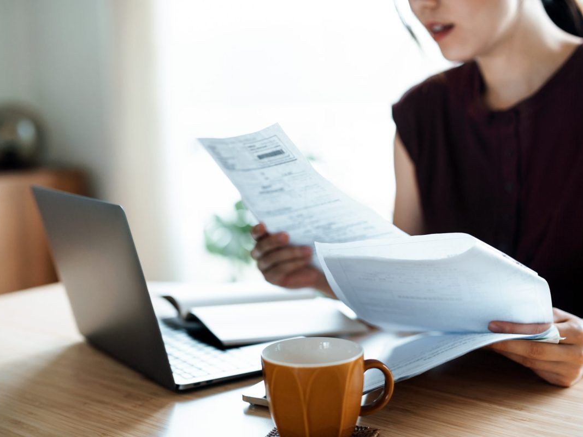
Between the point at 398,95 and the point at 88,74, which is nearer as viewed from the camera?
the point at 398,95

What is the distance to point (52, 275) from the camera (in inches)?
120

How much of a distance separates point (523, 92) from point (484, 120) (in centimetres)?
8

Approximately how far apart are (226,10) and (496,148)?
6.12 feet

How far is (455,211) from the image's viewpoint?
1.24 metres

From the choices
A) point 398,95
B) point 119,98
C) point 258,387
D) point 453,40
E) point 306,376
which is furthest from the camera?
point 119,98

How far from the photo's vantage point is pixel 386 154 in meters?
2.59

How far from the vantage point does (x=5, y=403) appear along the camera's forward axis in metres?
0.73

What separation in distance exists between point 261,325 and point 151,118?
82.6 inches

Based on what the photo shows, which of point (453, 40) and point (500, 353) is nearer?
point (500, 353)

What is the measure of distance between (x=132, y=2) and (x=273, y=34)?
0.66 meters

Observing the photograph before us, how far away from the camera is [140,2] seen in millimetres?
2781

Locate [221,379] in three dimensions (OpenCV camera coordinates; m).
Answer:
(-0.08, 0.19, 0.75)

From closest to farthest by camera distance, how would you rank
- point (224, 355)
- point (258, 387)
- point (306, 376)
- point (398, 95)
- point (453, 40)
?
point (306, 376) < point (258, 387) < point (224, 355) < point (453, 40) < point (398, 95)

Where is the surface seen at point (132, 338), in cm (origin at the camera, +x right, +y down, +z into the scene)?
(-19, 15, 78)

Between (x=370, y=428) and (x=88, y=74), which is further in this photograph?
(x=88, y=74)

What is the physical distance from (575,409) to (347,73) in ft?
6.63

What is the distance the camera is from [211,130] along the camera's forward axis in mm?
2912

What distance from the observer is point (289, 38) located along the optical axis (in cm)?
260

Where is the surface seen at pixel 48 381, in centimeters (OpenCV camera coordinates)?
(-30, 20, 79)

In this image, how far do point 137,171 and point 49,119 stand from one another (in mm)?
773

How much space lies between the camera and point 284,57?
263cm

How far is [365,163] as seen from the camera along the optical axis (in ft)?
8.62
